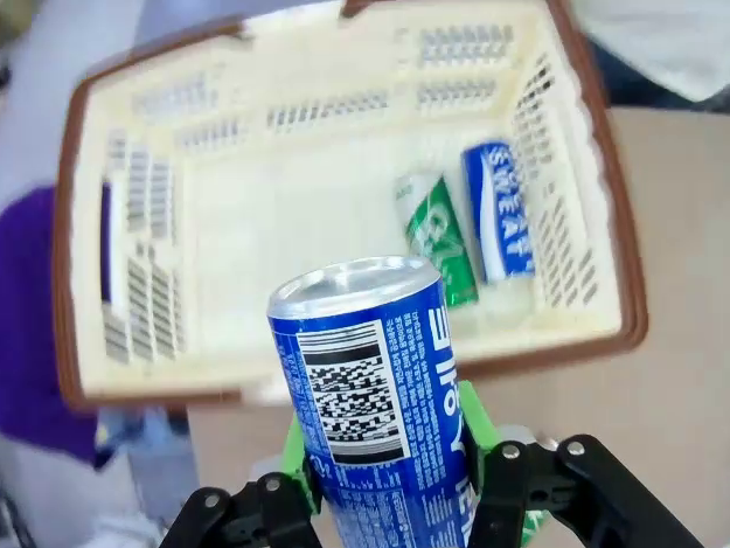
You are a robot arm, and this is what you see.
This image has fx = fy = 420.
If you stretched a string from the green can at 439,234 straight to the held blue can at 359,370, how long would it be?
11.4 inches
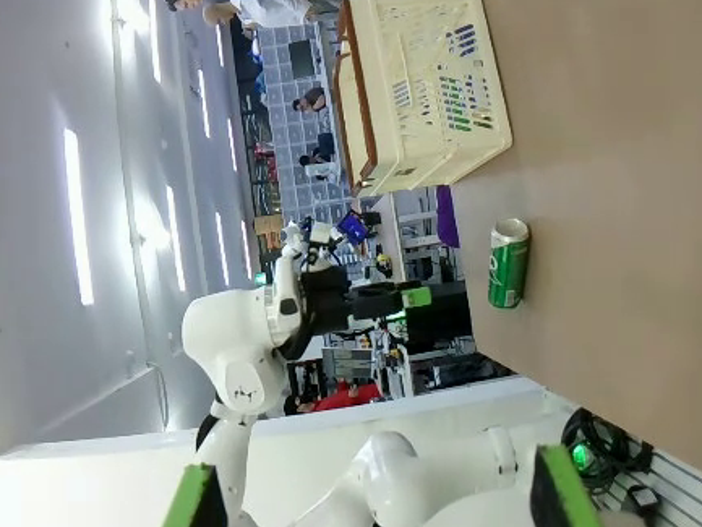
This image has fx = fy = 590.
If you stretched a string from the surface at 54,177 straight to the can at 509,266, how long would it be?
103.4 inches
